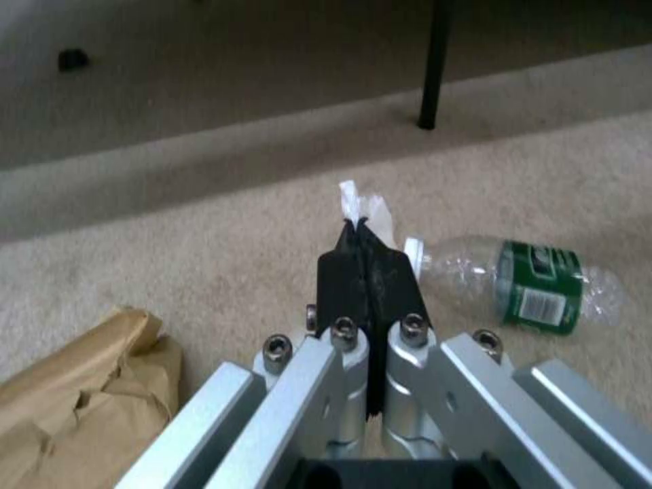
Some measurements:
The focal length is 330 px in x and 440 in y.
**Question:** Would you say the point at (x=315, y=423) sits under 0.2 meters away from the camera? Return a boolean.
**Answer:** true

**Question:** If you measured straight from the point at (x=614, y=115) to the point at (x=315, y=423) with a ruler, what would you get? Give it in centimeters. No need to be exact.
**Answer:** 68 centimeters

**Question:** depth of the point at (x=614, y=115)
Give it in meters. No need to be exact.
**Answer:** 0.53 meters

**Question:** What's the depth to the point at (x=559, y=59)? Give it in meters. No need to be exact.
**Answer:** 0.65 meters

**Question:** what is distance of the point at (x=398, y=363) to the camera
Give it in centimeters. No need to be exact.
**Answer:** 9 centimeters

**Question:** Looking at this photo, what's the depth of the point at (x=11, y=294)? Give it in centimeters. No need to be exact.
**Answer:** 35 centimeters

